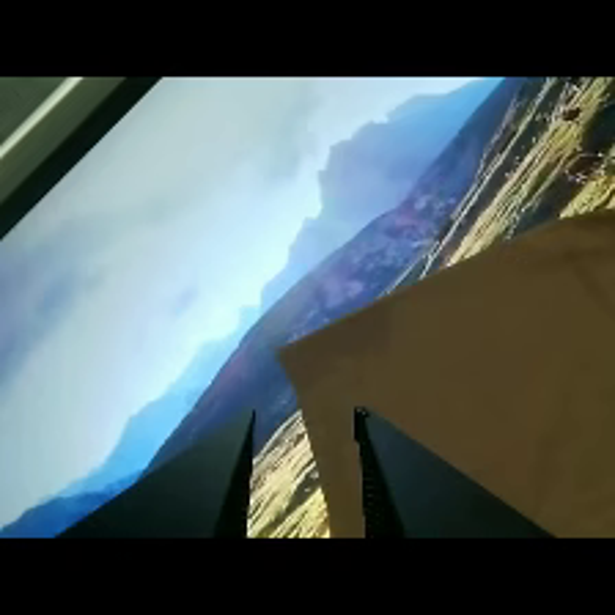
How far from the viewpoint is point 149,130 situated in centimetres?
71.8

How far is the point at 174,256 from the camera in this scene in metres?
0.647

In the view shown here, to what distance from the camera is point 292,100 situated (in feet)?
2.108

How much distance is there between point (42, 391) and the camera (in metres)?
0.668

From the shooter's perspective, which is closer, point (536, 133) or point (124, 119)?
point (536, 133)

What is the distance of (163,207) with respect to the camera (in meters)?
0.674

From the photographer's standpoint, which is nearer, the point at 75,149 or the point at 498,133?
the point at 498,133

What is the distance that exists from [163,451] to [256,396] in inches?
3.97

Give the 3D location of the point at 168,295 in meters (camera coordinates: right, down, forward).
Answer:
(-0.113, -0.022, 0.635)

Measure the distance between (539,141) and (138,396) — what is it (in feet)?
1.339

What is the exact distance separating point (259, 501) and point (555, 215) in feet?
1.034

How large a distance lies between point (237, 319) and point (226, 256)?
0.066m

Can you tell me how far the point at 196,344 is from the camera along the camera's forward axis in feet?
1.978

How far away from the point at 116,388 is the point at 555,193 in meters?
0.419

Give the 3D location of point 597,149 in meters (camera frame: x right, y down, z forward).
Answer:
(0.233, -0.126, 0.494)

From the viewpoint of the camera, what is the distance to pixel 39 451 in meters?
0.644

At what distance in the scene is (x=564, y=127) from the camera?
1.675 ft

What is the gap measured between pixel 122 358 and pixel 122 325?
0.034 m

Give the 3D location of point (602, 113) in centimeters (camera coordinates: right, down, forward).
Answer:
(24.0, -15.5, 50.0)

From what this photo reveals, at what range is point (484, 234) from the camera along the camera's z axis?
1.682ft

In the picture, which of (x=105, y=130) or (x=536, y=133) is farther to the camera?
(x=105, y=130)
